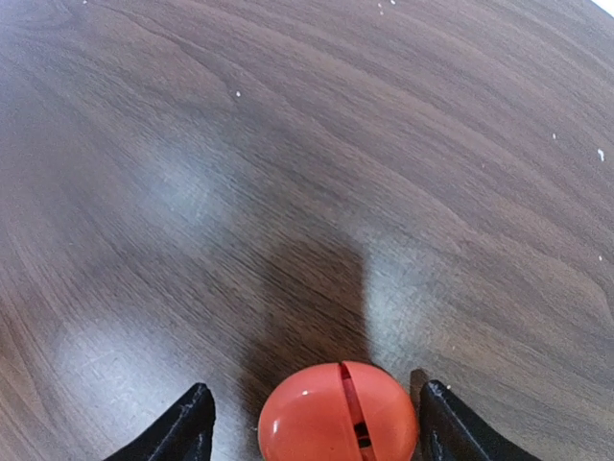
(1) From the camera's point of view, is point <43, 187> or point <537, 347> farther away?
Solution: Point <43, 187>.
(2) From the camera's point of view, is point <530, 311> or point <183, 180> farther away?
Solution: Point <183, 180>.
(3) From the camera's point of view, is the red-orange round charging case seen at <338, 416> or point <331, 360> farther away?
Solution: Point <331, 360>.
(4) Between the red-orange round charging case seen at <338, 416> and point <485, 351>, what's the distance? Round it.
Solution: 6 centimeters.
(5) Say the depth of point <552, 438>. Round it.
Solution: 9 centimeters.
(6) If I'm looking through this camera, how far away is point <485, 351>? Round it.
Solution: 10 centimeters.
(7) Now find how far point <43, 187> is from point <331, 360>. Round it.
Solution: 17 centimeters.
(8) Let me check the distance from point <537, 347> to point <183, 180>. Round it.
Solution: 16 centimeters.
